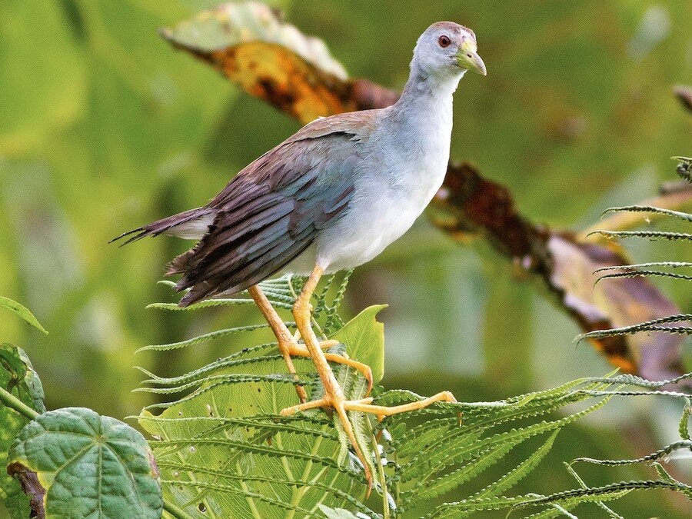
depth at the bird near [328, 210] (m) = 0.687
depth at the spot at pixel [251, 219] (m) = 0.665
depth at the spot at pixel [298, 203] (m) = 0.682
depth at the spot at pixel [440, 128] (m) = 0.699
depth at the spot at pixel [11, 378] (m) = 0.562
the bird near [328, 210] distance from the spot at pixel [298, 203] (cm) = 1.5
